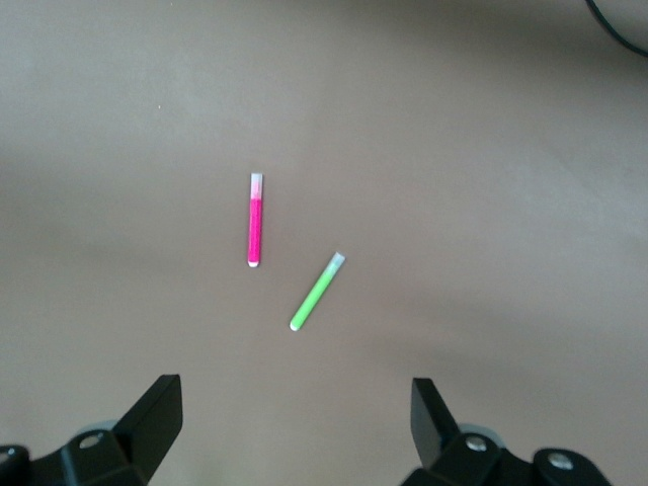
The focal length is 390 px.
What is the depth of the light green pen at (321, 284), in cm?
58.1
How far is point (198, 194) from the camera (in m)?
0.564
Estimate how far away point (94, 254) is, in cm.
58.5
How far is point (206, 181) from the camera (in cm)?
56.1
